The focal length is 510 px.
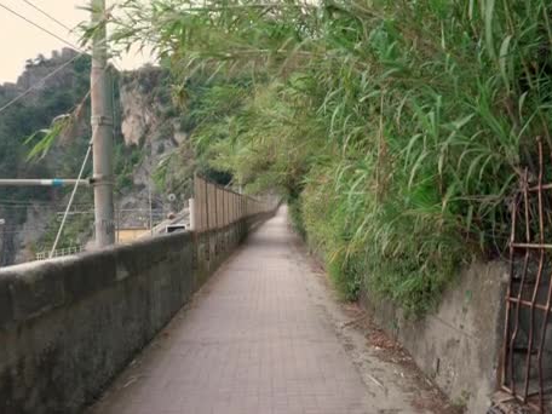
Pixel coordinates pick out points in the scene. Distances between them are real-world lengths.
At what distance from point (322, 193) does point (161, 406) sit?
10.4ft

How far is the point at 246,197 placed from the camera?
1035 inches

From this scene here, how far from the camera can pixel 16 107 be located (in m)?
34.9

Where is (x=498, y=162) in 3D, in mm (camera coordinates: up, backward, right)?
(257, -2934, 1293)

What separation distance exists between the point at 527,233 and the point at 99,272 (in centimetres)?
321

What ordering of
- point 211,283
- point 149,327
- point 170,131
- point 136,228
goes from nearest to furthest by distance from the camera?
1. point 149,327
2. point 211,283
3. point 136,228
4. point 170,131

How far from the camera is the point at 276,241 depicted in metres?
24.6

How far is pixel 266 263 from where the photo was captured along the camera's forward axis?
15.1 metres

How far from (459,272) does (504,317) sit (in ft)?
2.55

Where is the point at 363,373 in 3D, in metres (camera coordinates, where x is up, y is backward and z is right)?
(-1.54, -4.69, 0.81)

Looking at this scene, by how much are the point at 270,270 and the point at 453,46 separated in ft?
35.8

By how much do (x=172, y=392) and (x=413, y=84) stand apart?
3.06 metres

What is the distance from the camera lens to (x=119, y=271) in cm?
481

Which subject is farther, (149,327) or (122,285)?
(149,327)

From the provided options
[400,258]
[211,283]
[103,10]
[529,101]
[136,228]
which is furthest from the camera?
[136,228]

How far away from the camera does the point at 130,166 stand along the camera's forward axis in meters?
33.1

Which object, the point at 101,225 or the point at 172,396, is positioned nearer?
the point at 172,396

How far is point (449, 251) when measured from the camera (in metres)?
3.72

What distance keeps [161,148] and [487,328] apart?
5758 centimetres

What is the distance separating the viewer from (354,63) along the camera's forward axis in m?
3.15

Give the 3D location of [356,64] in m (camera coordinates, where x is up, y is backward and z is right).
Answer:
(0.89, -3.18, 0.51)

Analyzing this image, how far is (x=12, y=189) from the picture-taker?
41.0m

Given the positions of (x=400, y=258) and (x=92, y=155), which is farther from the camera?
(x=92, y=155)
